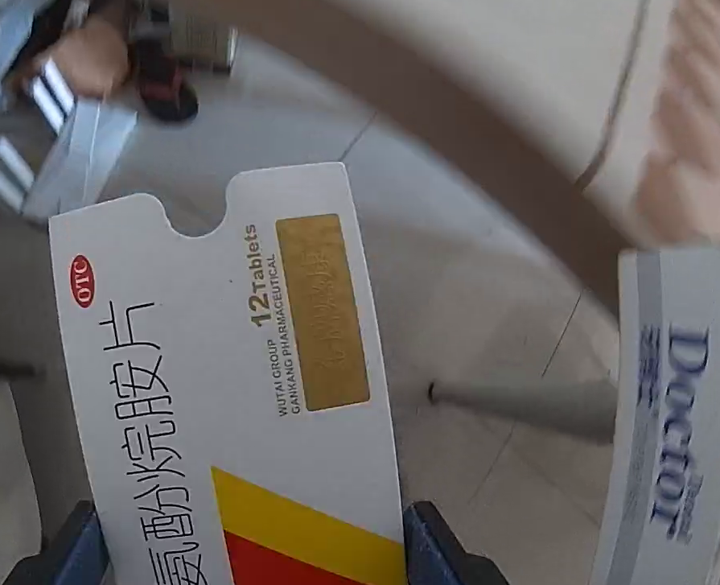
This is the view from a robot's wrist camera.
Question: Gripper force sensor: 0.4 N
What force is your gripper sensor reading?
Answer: 0.4 N

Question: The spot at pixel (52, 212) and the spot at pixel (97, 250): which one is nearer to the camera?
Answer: the spot at pixel (97, 250)

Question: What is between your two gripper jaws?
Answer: A white medicine box

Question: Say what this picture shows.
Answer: It shows a white medicine box with Chinese characters and a red OTC mark between your dark gripper jaws, with another white package on the right.

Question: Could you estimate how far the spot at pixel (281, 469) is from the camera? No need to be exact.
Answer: approx. 4 inches

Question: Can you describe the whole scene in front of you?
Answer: A white box printed with Chinese characters, a gold panel and yellow and red stripes is in front of you, between two dark gripper jaws. At the right is part of another white package with a grey stripe and the word 'Doctor'. Behind them are a pale tiled floor, a blurry curved edge, and some cluttered items at the top left.

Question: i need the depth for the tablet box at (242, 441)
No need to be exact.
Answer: approx. 4 inches

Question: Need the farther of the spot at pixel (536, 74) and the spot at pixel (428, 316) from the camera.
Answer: the spot at pixel (428, 316)

